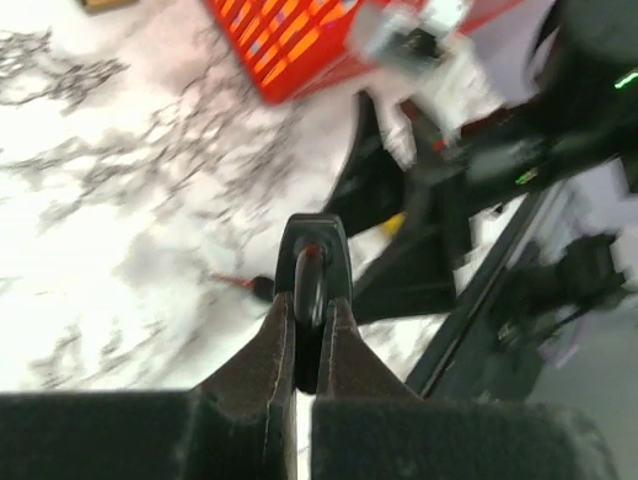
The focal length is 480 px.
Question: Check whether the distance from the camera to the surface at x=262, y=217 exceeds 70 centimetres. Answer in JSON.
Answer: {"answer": false}

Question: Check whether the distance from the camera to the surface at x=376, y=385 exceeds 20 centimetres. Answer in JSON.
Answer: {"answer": false}

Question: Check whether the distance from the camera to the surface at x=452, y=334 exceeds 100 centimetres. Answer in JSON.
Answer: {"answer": false}

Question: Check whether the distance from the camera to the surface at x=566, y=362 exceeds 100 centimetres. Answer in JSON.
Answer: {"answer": false}

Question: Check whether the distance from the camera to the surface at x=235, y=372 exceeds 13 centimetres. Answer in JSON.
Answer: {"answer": false}

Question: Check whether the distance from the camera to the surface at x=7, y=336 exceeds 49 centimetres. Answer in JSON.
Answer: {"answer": false}

